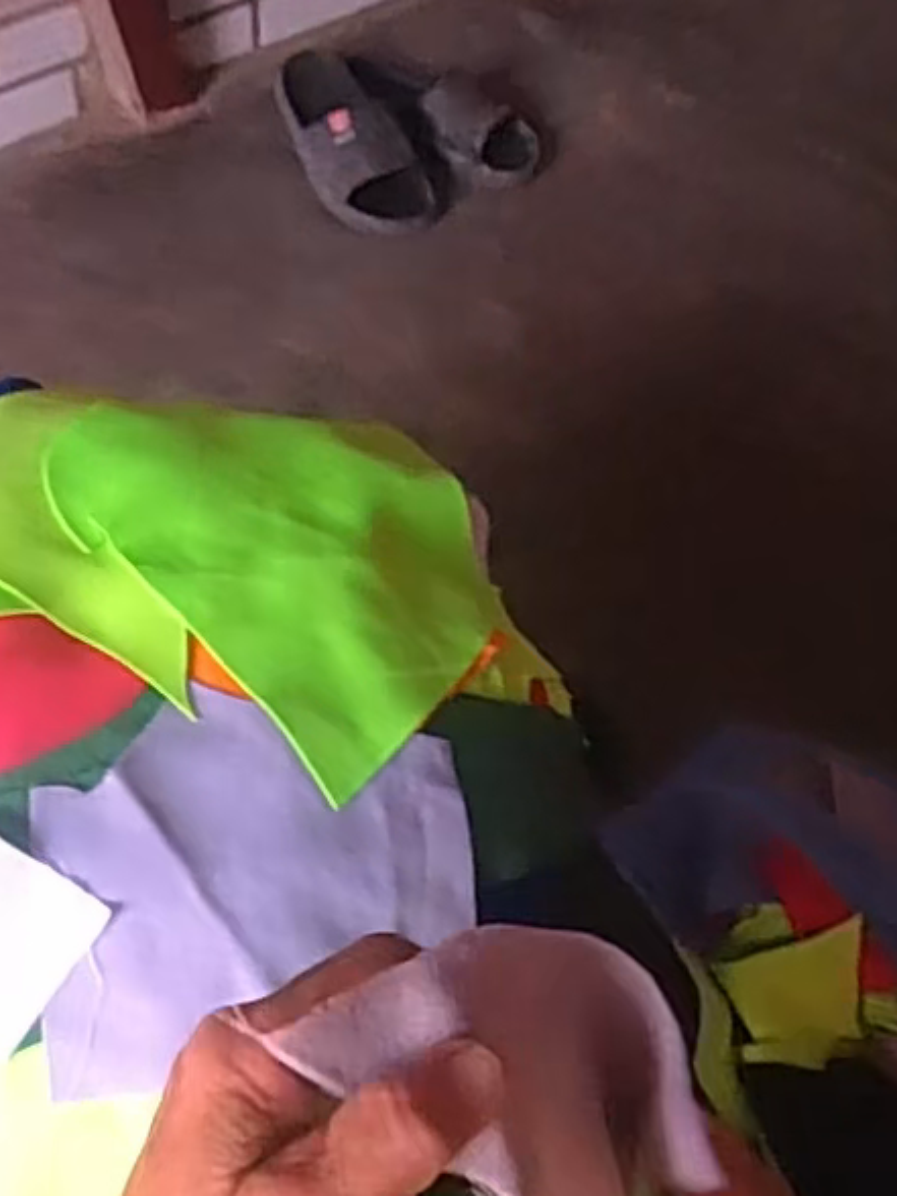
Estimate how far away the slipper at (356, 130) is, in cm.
128.2
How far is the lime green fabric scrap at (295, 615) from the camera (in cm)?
45.2
